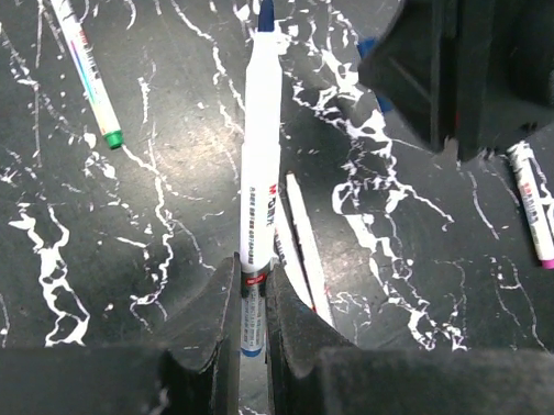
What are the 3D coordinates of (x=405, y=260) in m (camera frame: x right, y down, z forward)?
(0.088, 0.037, 0.298)

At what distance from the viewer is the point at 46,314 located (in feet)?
0.807

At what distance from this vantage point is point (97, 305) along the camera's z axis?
253mm

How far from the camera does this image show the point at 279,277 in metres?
0.127

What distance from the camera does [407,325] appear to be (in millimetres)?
298

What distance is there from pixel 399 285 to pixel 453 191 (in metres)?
0.077

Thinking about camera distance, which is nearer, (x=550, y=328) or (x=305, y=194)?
(x=305, y=194)

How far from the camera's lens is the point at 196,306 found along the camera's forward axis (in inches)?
3.99

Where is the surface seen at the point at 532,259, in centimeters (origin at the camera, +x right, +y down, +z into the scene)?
(18.8, 3.8, 32.1)

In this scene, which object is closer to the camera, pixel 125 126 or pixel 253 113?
pixel 253 113

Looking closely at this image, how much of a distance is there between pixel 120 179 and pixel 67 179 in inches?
1.19

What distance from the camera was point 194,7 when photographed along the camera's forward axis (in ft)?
0.879

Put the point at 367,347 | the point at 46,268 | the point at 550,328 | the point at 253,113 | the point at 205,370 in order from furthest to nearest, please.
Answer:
the point at 550,328 → the point at 367,347 → the point at 46,268 → the point at 253,113 → the point at 205,370

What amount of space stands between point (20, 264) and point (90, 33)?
143 mm

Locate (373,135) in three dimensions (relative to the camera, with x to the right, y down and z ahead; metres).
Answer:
(0.064, -0.048, 0.294)

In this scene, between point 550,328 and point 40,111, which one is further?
point 550,328

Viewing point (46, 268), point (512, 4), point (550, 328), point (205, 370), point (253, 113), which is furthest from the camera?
point (550, 328)

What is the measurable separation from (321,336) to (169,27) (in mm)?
238

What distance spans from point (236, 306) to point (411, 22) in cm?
13.8

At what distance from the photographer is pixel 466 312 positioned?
0.309m

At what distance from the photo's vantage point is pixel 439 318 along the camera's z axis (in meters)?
0.304

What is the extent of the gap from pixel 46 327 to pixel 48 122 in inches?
4.77

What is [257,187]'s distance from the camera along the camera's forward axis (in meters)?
0.113
